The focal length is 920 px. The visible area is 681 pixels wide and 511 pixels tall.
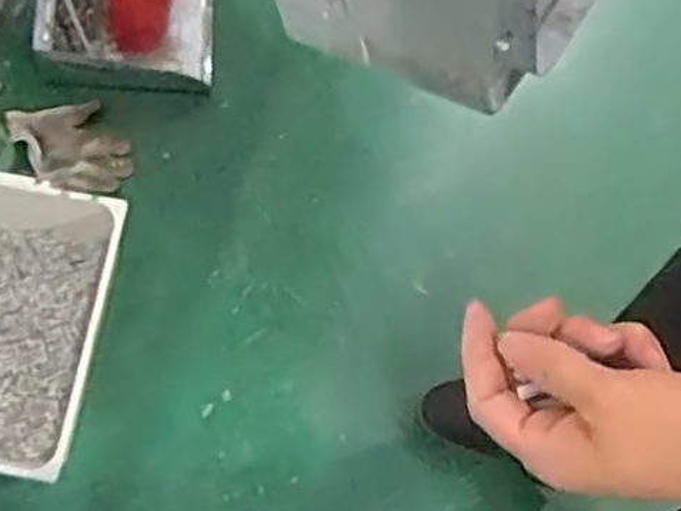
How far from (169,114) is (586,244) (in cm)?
63.2

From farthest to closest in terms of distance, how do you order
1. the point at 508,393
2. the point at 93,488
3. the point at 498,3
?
the point at 93,488 → the point at 498,3 → the point at 508,393

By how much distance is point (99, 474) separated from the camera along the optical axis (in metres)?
1.15

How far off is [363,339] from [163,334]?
10.59 inches

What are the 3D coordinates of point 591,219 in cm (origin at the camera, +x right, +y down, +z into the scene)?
(36.6, -5.3, 137.0)

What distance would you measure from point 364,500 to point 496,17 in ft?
2.29

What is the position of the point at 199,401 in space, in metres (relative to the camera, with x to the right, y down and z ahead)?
(-0.183, 0.190, 1.187)

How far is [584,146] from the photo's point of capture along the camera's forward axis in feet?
4.56

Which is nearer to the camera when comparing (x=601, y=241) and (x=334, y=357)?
(x=334, y=357)

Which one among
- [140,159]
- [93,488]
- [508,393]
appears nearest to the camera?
[508,393]

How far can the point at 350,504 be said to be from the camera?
116.6 centimetres

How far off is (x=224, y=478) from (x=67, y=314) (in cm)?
30.0

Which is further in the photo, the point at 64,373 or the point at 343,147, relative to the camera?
the point at 343,147

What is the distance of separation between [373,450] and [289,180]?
0.39 meters

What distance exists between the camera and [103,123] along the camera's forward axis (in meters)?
1.30

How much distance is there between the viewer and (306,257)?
1.27 meters

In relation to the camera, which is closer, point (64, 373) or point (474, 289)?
point (64, 373)

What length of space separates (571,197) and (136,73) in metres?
0.66

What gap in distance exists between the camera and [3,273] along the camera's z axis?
1.22 m

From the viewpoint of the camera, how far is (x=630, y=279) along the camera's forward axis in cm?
135.2

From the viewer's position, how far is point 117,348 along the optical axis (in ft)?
3.97

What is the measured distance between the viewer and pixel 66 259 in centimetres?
122.3

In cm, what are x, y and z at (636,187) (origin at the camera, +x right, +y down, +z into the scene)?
(43.6, -10.0, 139.2)
